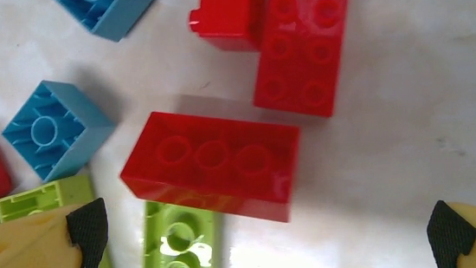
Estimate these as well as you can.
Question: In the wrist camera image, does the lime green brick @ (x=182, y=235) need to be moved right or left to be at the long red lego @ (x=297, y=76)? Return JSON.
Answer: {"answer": "right"}

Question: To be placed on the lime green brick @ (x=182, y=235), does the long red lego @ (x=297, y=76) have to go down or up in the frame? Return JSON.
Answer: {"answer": "down"}

